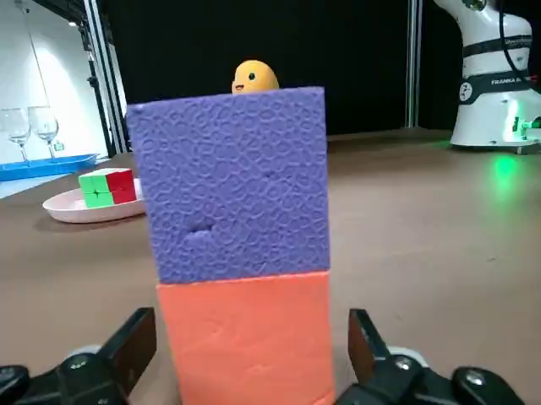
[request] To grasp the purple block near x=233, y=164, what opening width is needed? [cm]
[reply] 5.8 centimeters
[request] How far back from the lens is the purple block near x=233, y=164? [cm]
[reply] 10.1 centimeters
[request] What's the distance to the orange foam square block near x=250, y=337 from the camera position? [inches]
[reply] 4.6 inches
